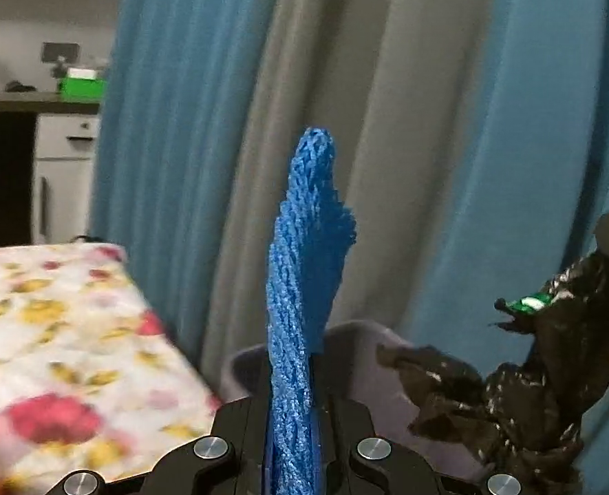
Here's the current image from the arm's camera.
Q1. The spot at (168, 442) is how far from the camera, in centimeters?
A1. About 30.1 centimeters.

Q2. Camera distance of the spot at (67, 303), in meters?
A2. About 0.439 meters.

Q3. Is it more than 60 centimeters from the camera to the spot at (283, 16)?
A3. No.

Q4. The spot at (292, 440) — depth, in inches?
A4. About 3.5 inches.

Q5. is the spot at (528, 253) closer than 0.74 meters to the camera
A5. Yes.

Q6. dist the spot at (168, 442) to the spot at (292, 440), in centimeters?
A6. About 26.4 centimeters.

